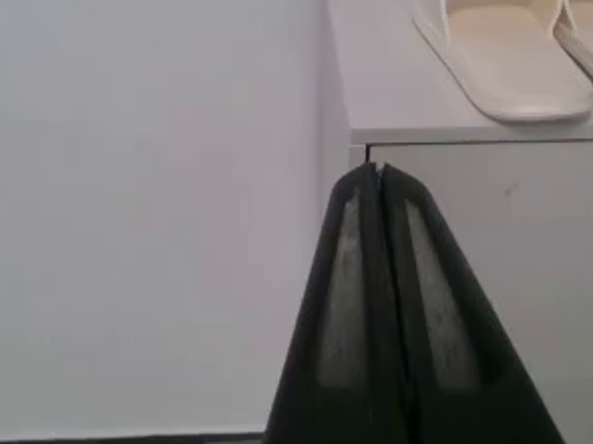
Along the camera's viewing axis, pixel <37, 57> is 0.54 m out.
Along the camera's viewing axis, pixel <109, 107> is 0.57 m out.
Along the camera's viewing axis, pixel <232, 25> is 0.53 m out.
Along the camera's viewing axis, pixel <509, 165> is 0.32 m out.
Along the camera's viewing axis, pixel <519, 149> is 0.31 m out.
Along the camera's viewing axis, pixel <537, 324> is 0.40 m out.
